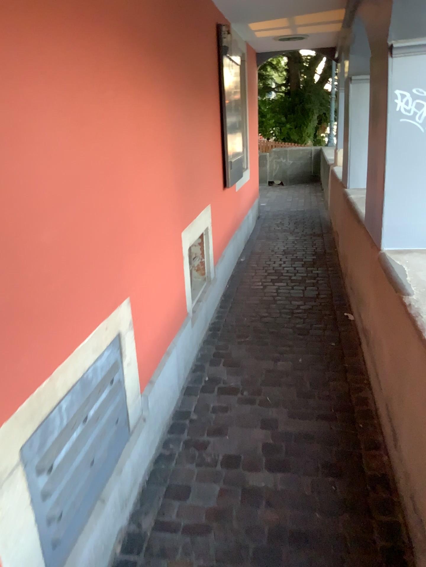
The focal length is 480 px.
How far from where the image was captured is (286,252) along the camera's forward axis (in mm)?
4996

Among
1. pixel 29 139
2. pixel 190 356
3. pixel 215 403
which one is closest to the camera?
pixel 29 139

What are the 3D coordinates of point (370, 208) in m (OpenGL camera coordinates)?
(0.78, 0.34, -2.35)

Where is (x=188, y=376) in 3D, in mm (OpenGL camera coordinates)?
(-133, -562, -2688)

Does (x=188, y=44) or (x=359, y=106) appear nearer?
(x=188, y=44)

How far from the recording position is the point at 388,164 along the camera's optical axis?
2.19m

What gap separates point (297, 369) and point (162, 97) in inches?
64.1

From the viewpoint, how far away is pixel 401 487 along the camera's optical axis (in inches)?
68.4

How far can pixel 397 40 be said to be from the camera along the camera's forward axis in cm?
201

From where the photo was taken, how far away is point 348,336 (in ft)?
10.0

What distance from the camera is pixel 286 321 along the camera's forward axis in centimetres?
337

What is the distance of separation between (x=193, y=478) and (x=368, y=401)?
984 millimetres

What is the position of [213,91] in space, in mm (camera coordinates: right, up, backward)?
(7, 1433, -3648)

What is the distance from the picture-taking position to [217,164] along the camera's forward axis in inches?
155

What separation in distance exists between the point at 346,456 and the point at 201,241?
5.75 feet

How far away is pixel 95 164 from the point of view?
5.01 ft

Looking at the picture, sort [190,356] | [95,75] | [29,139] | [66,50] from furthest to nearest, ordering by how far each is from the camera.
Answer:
1. [190,356]
2. [95,75]
3. [66,50]
4. [29,139]

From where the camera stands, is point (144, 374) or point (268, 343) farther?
point (268, 343)

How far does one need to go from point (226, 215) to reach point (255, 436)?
2.59m

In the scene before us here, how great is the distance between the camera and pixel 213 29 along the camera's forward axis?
3.55 meters

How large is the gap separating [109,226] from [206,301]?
1877 millimetres

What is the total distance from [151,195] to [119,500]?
1.23 metres
